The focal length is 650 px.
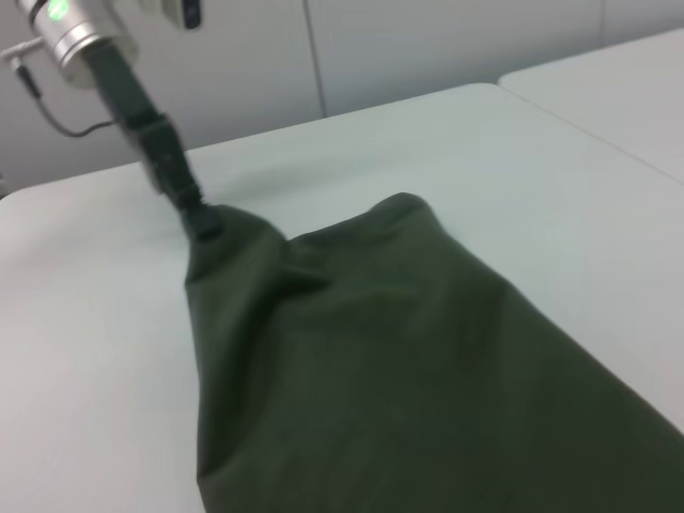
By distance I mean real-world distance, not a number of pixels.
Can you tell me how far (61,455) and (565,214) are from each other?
40.4 centimetres

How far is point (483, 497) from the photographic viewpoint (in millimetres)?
309

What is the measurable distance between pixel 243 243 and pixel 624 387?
0.314 meters

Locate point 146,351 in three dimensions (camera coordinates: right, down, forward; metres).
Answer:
(-0.143, 0.066, 0.462)

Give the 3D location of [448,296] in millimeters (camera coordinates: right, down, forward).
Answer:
(69, 26, 445)

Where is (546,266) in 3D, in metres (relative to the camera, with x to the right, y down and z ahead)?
(0.144, 0.006, 0.472)

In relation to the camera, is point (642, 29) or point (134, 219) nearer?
point (134, 219)

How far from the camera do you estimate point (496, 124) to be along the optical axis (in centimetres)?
70.5

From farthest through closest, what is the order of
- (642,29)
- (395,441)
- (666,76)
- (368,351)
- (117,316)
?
(642,29), (666,76), (117,316), (368,351), (395,441)

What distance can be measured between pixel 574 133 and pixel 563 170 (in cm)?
8.3

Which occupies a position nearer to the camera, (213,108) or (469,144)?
(469,144)

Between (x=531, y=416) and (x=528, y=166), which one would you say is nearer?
(x=531, y=416)

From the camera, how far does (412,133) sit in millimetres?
721

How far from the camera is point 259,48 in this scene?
787 millimetres

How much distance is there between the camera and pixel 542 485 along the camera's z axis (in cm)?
31.1

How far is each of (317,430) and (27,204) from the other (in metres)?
0.502

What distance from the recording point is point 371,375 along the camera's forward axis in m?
0.390

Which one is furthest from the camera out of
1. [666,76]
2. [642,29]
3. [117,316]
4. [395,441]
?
[642,29]

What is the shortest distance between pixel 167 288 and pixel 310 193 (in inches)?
6.92

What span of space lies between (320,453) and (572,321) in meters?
0.186

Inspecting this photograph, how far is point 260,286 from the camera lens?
0.477 metres

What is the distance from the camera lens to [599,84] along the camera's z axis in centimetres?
75.1

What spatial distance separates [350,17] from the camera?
793mm
